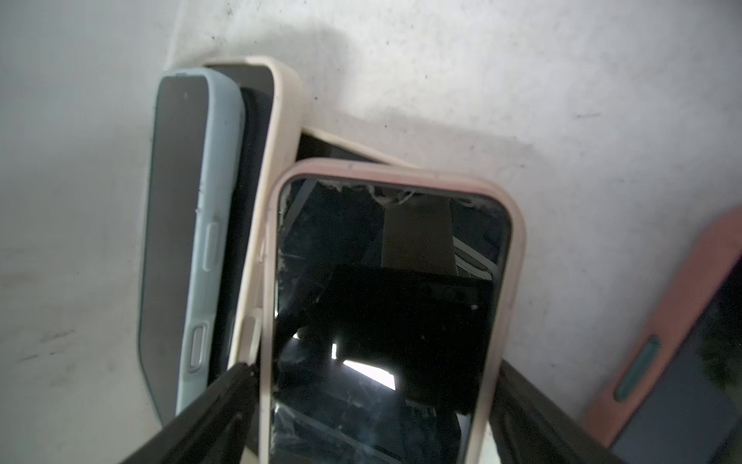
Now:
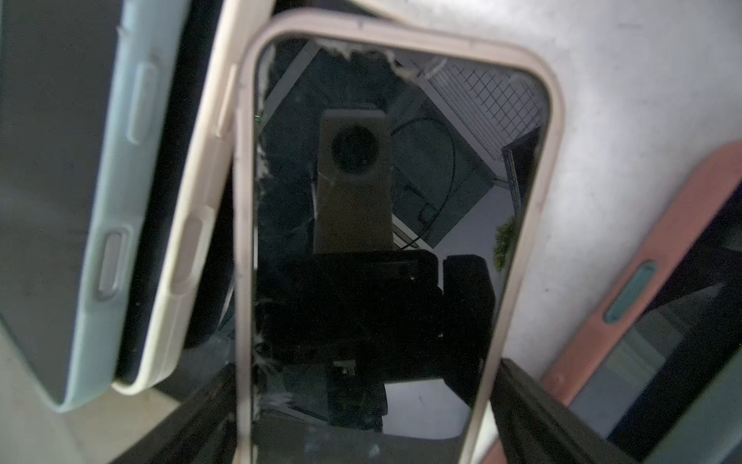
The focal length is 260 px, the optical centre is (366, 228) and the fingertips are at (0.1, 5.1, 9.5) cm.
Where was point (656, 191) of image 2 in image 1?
[656, 266]
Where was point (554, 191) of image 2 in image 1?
[541, 269]
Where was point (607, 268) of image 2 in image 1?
[615, 343]
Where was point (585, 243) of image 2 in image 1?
[586, 318]
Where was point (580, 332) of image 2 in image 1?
[597, 413]
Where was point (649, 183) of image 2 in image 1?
[645, 256]
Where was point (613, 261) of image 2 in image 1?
[620, 336]
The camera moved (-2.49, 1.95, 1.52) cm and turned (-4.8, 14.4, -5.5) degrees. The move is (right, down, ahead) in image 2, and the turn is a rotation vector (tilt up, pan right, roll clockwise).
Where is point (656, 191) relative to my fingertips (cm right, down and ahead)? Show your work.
Same point in image 1: (656, 266)
Lens distortion: small
Corrected for the turn = (656, 266) rotated by (4.8, -14.4, 5.5) degrees = (535, 258)
Parallax in x = 535 - 656 = -121 px
Pixels from centre = 535 - 366 = 169 px
Depth = (focal length * move right - pixels from centre * move ahead) / parallax = (260 * (-2.49) - 169 * 1.52) / (-121) = (-647.4 - 256.88) / (-121) = -904.28 / (-121) = 7.5 cm
Right of the camera = (x - centre x) * depth / focal length = (656 - 366) * 7.5 / 260 = 8.4 cm
Down from the camera = (y - centre y) * depth / focal length = (191 - 228) * 7.5 / 260 = -1.1 cm
Offset = (right, down, depth) - fingertips = (8.4, -1.1, 7.5) - (0.1, 5.1, 9.5) = (8.3, -6.2, -2.0) cm
Between the fingers? no
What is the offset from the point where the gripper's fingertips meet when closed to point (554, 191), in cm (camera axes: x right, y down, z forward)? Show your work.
Same point in image 1: (541, 269)
Lens distortion: small
Corrected for the turn = (541, 269) rotated by (4.8, -14.4, 5.5) degrees = (454, 255)
Parallax in x = 454 - 554 = -100 px
Pixels from centre = 454 - 366 = 88 px
Depth = (focal length * move right - pixels from centre * move ahead) / parallax = (260 * (-2.49) - 88 * 1.52) / (-100) = (-647.4 - 133.76) / (-100) = -781.16 / (-100) = 7.8 cm
Right of the camera = (x - centre x) * depth / focal length = (554 - 366) * 7.8 / 260 = 5.6 cm
Down from the camera = (y - centre y) * depth / focal length = (191 - 228) * 7.8 / 260 = -1.1 cm
Offset = (right, down, depth) - fingertips = (5.6, -1.1, 7.8) - (0.1, 5.1, 9.5) = (5.5, -6.2, -1.7) cm
Between the fingers? no
